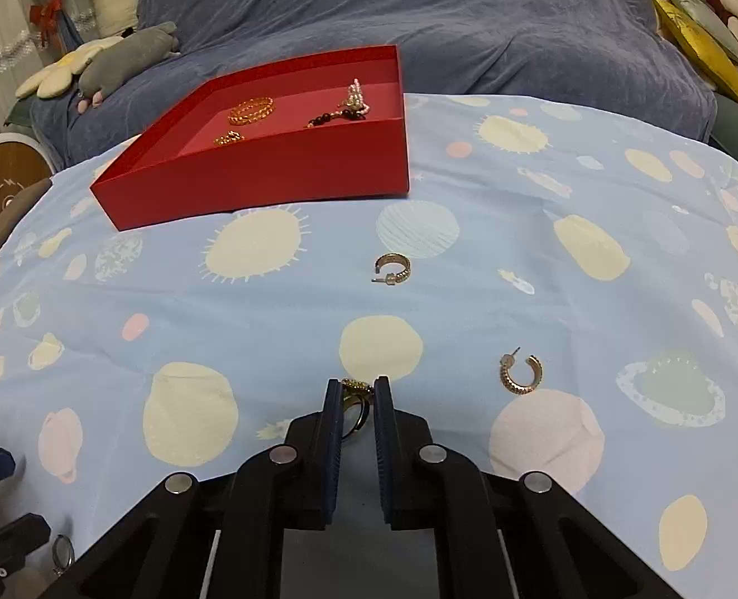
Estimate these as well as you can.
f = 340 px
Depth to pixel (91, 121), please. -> 73.3 cm
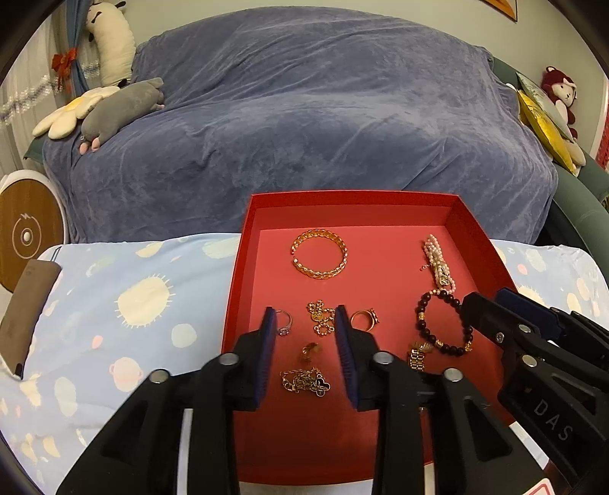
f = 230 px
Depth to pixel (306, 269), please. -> 21.9 cm
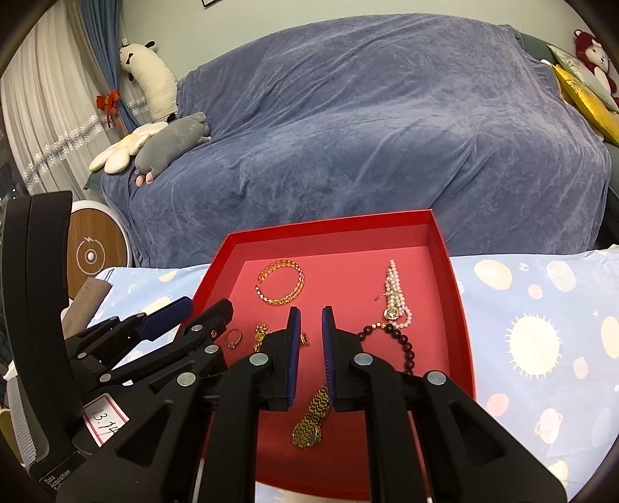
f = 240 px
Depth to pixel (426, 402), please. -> 5.4 cm
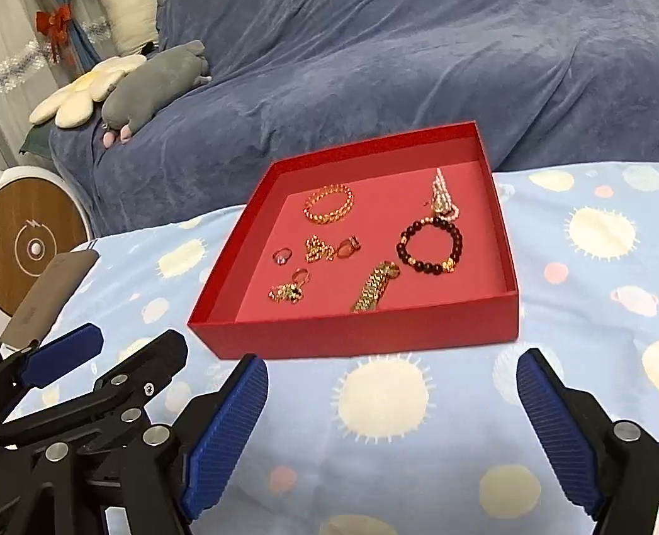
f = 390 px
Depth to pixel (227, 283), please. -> 34.6 cm
